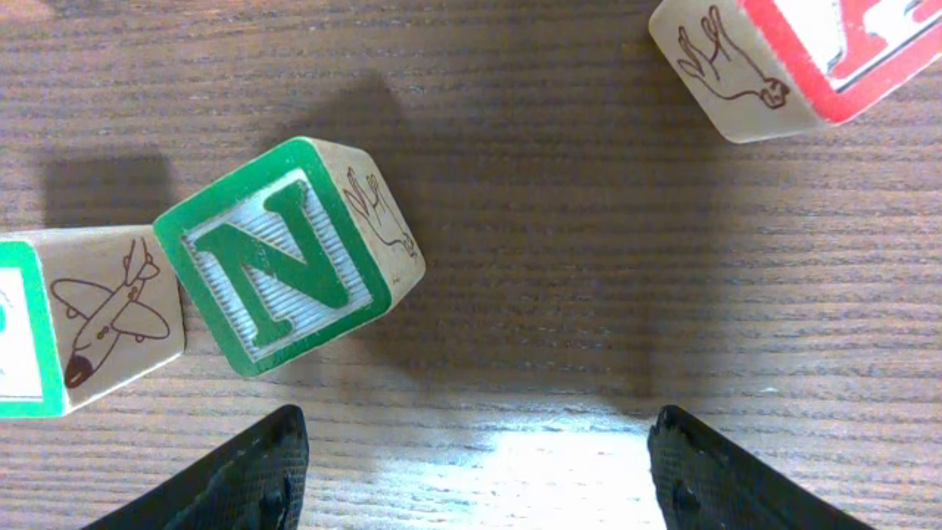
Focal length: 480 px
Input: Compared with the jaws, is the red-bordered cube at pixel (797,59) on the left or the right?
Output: Looks like right.
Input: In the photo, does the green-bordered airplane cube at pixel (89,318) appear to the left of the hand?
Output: Yes.
